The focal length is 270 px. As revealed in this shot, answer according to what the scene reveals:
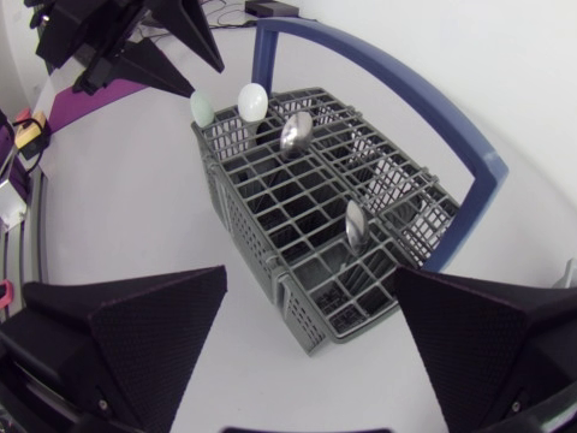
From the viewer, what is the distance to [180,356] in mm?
63

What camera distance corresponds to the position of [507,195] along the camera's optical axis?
1.217 ft

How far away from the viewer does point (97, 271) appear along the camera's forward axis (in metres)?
0.260

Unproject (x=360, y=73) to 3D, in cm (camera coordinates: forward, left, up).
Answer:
(57.7, -16.7, 34.2)

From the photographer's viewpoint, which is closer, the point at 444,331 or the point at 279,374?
the point at 444,331

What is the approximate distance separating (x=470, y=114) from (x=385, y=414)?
0.654 metres

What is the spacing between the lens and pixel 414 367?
22.1 cm

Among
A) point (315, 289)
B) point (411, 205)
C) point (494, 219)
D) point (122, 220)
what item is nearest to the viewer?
point (315, 289)

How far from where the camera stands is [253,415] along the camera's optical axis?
0.194m

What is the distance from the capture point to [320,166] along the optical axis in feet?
0.672

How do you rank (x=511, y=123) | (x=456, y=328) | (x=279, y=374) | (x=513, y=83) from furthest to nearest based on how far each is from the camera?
(x=511, y=123) → (x=513, y=83) → (x=279, y=374) → (x=456, y=328)

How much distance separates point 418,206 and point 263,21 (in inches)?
7.41

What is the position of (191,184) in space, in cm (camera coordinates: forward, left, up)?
(34.1, 12.7, 4.0)

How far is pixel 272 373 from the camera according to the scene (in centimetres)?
21.9

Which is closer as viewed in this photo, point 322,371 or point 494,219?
point 322,371

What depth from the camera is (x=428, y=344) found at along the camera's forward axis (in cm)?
7.2

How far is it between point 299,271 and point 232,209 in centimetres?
9.0

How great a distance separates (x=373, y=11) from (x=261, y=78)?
689 mm

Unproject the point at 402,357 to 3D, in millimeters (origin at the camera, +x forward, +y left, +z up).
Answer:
(228, -108, -142)

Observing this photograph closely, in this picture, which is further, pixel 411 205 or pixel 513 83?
pixel 513 83

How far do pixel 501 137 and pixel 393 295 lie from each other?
1.998ft

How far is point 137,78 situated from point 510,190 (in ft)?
1.873

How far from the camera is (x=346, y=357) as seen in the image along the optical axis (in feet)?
0.753
